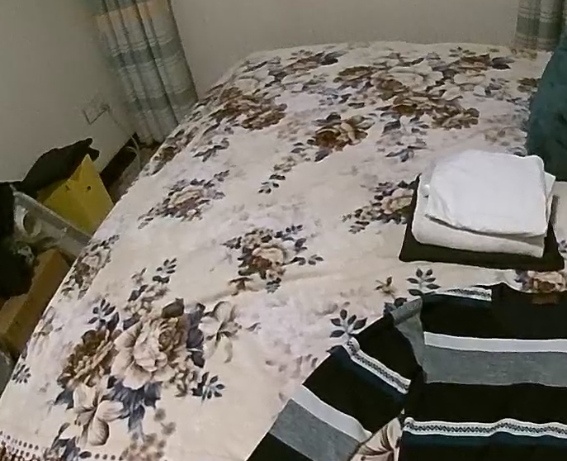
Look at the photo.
Report the depth value at the point at column 106, row 405.
A) 88.5 cm B) 171.7 cm

A)

How far off is the point at column 564, row 75 from whoever took this picture?
A) 58.7 cm B) 359.6 cm C) 107.4 cm D) 196.5 cm

C)

The point at column 132, row 261 — depth?
A) 557.2 cm B) 255.1 cm C) 116.8 cm D) 53.5 cm

C)

In this picture, how far from the camera is the point at column 276, row 79?
A) 308.8 cm B) 168.9 cm

B)

Based on this photo, what's the distance between the point at column 564, row 75 and the point at column 258, row 181?
A) 79.4 cm B) 49.5 cm C) 30.9 cm

A)

